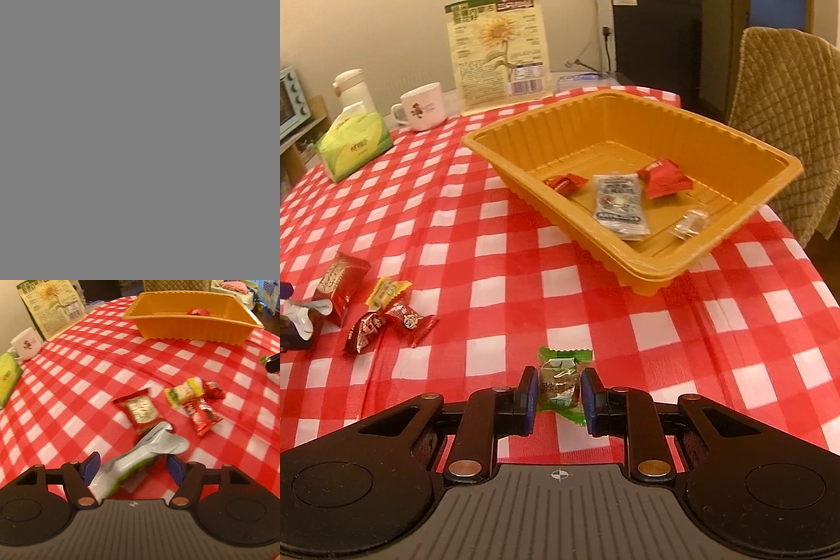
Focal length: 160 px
1. Compute the depth of the silver-green packet near (138,459) in camera coordinates. Answer in centimetres.
15.1
2. how far is it the spot at pixel (187,386) to the silver-green packet near (138,459)
Answer in centimetres.
11.4
3. Can you tell how far the spot at pixel (132,286) is from the camera (centimetres)?
243.5
